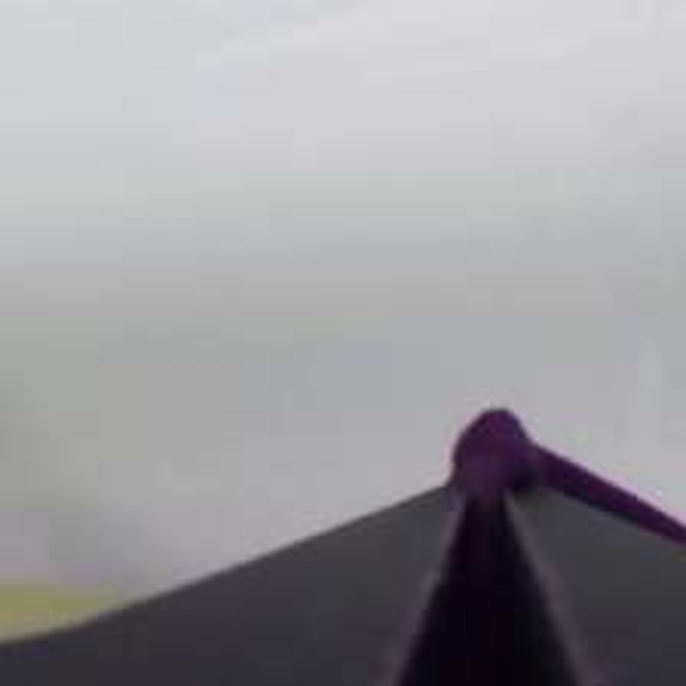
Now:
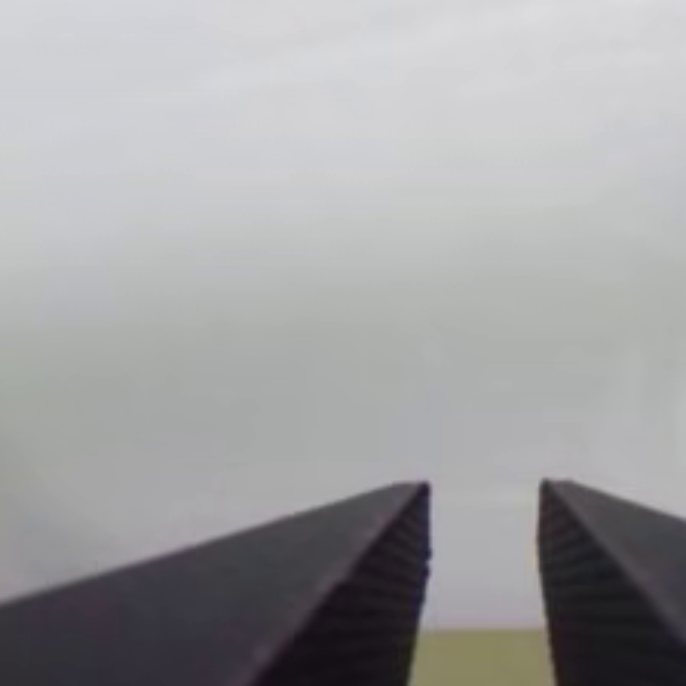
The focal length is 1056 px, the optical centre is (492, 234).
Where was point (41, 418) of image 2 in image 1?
[58, 392]
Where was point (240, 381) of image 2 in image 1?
[258, 354]
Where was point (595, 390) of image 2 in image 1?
[617, 363]
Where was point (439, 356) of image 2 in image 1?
[460, 328]
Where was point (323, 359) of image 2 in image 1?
[342, 331]
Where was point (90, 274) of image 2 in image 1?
[108, 245]
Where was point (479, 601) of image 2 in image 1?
hidden
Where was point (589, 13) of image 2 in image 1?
out of view
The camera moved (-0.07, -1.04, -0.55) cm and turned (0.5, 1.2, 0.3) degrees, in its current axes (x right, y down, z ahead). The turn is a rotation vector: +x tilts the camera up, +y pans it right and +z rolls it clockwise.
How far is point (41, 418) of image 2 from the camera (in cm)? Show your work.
Match in image 1: (58, 392)
Lens distortion: too large to triangulate
Estimated depth: about 64.5 cm
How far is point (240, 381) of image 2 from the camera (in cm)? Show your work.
Match in image 1: (258, 354)
Lens distortion: too large to triangulate
Estimated depth: about 57.8 cm
